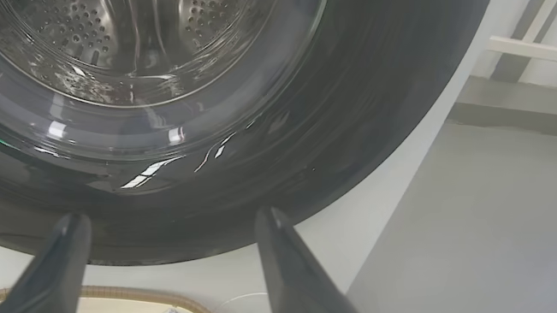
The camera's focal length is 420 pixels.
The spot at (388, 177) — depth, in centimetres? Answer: 43.0
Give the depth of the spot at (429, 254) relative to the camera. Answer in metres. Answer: 0.851
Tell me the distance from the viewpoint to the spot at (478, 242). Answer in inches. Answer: 36.5
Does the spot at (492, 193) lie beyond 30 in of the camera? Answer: Yep
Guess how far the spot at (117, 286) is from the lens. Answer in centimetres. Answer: 43.9
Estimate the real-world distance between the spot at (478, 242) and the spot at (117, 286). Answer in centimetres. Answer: 74.0
